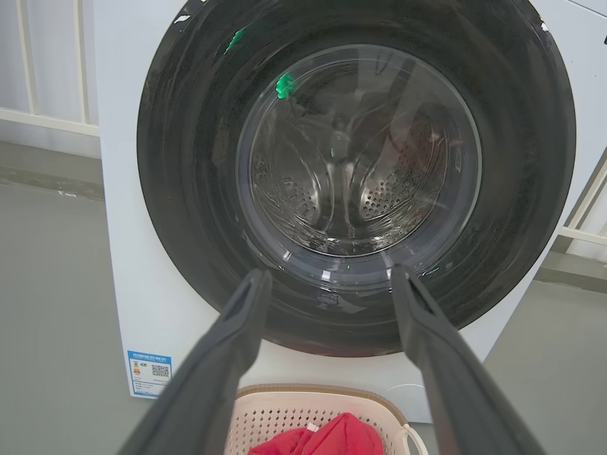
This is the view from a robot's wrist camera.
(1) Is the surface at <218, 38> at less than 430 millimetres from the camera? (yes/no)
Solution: yes
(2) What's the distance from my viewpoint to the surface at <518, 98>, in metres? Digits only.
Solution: 0.276
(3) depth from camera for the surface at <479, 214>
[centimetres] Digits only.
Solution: 34.5
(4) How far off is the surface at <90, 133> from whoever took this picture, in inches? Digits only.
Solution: 41.3
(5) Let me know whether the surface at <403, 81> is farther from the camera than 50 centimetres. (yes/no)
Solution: no
